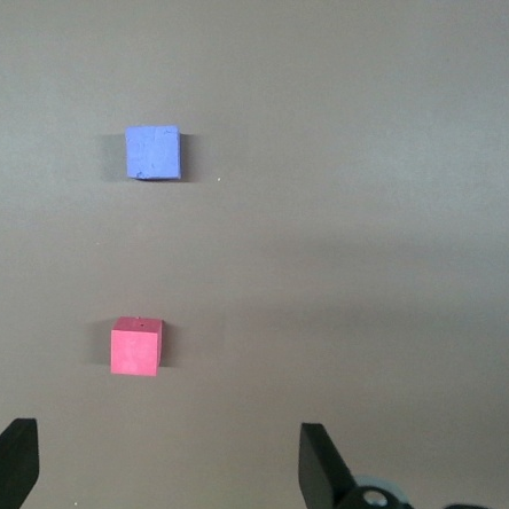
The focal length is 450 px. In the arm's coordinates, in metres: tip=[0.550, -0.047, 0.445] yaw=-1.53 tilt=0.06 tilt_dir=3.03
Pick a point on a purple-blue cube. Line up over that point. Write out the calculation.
Purple-blue cube: pixel (154, 153)
Spot straight below the gripper: (193, 276)
Error right in the image ~ -0.043 m
Error up in the image ~ 0.157 m
Image right, in the arm's axes = (cos(yaw), sin(yaw)) = (cos(-1.53), sin(-1.53)) = (0.041, -0.999)
Image up, in the arm's axes = (-sin(yaw), cos(yaw)) = (0.999, 0.041)
Move = error right * image right + error up * image up = -0.043 * (0.041, -0.999) + 0.157 * (0.999, 0.041) = (0.155, 0.049) m
Goal = tip + move = (0.550, -0.047) + (0.155, 0.049) = (0.705, 0.002) m
Distance to move = sqrt(0.155**2 + 0.049**2) = 0.163 m
Lined up before the move (within 0.02 m)? 0.163 >= 0.02, so no
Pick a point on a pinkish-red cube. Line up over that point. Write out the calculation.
Pinkish-red cube: pixel (136, 346)
Spot straight below the gripper: (193, 276)
Error right in the image ~ -0.072 m
Error up in the image ~ -0.083 m
Image right, in the arm's axes = (cos(yaw), sin(yaw)) = (cos(-1.53), sin(-1.53)) = (0.041, -0.999)
Image up, in the arm's axes = (-sin(yaw), cos(yaw)) = (0.999, 0.041)
Move = error right * image right + error up * image up = -0.072 * (0.041, -0.999) + (-0.083) * (0.999, 0.041) = (-0.086, 0.069) m
Goal = tip + move = (0.550, -0.047) + (-0.086, 0.069) = (0.464, 0.022) m
Distance to move = sqrt((-0.086)**2 + 0.069**2) = 0.110 m
Lined up before the move (within 0.02 m)? 0.110 >= 0.02, so no
